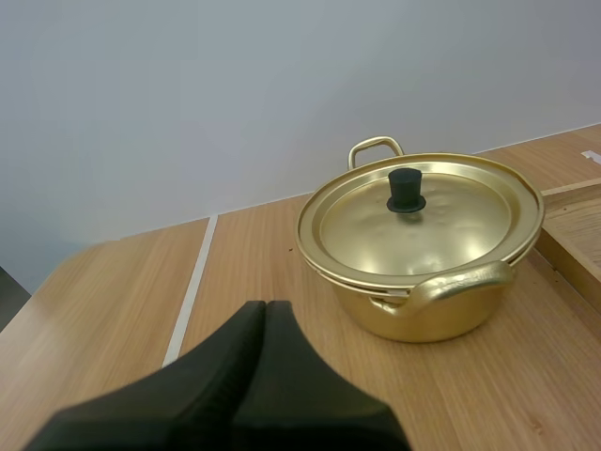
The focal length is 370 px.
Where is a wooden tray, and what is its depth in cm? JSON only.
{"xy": [568, 243], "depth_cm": 26.3}
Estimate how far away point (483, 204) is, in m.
0.249
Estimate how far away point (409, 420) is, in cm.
21.0
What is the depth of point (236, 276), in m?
0.366
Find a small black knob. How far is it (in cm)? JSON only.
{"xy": [406, 178], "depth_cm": 24.7}
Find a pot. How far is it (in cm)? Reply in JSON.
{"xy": [418, 240], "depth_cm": 23.0}
